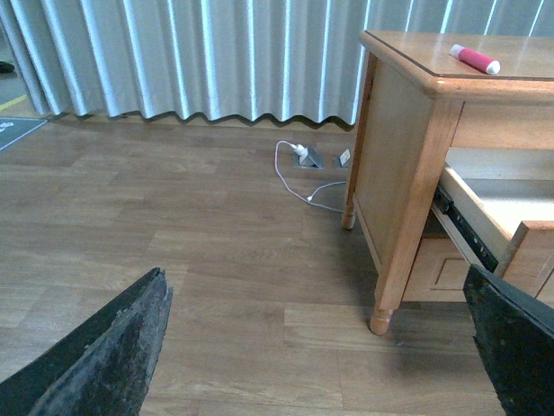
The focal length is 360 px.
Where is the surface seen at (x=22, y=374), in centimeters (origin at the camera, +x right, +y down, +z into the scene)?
(-4.5, 2.9, 6.3)

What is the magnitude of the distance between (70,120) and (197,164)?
2.796 feet

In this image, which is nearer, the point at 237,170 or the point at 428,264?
the point at 428,264

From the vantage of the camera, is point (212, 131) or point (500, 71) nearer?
point (500, 71)

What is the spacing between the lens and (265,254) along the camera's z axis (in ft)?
3.092

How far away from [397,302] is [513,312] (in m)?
0.625

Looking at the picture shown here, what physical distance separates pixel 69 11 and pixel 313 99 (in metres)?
1.080

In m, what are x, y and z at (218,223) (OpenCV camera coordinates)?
(-0.173, 0.046, 1.055)

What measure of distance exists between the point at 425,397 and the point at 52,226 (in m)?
1.034

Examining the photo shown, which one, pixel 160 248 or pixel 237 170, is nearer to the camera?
pixel 160 248

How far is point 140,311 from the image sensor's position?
8.2cm

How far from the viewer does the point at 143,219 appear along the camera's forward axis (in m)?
1.066

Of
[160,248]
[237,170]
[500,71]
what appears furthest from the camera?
[237,170]

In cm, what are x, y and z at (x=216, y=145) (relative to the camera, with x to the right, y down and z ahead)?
(-25.9, -26.7, 153.7)

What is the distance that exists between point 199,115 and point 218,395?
143.8cm

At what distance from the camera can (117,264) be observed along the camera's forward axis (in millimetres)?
903

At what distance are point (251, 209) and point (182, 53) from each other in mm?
853

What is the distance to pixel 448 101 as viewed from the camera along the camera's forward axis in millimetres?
437

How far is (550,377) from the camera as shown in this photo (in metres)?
0.069

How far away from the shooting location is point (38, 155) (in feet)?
4.658

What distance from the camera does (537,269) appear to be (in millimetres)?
359

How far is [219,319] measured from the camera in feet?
2.503

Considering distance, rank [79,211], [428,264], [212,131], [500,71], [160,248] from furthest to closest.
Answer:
[212,131]
[79,211]
[160,248]
[428,264]
[500,71]
